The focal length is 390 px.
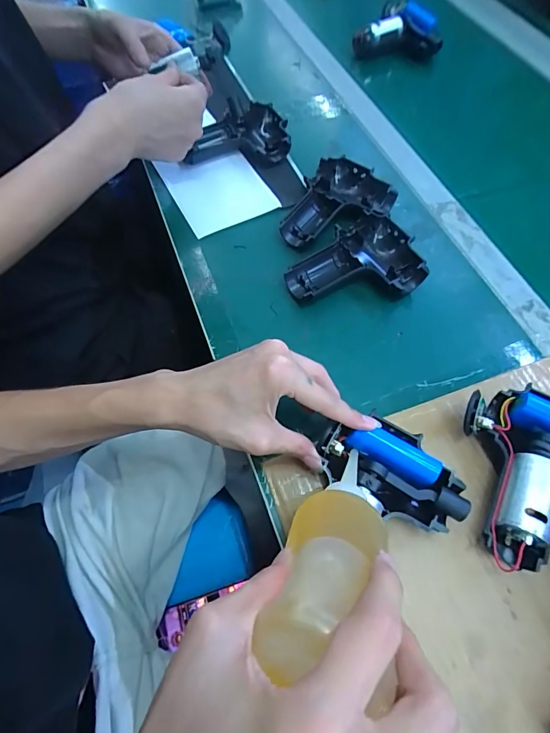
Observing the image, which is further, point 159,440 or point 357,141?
point 357,141

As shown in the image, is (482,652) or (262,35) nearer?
(482,652)

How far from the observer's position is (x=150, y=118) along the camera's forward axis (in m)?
0.395

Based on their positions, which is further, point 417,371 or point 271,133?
point 271,133

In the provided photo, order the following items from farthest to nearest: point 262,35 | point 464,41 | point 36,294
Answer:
point 262,35
point 464,41
point 36,294

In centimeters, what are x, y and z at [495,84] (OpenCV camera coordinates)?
(39.0, -49.9, 68.8)

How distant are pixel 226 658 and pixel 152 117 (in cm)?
45.3

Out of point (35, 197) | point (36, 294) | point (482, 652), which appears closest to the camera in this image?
point (482, 652)

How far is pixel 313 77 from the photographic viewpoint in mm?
623

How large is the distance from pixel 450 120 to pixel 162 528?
2.789ft

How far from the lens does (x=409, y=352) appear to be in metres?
0.375

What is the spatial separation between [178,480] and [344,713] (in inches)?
14.16

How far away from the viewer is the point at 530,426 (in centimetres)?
30.7

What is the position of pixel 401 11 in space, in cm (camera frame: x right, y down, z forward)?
(21.3, -59.8, 65.6)

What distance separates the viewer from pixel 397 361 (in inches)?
14.58

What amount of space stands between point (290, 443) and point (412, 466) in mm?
90

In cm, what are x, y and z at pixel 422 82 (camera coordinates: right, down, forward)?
(26.1, -50.1, 68.6)

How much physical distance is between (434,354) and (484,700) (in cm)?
25.9

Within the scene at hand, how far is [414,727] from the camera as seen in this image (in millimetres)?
129

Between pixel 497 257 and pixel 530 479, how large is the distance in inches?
10.59

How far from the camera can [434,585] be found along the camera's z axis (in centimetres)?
28.3

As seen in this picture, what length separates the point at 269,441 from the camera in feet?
0.874

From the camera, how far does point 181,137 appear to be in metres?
0.420
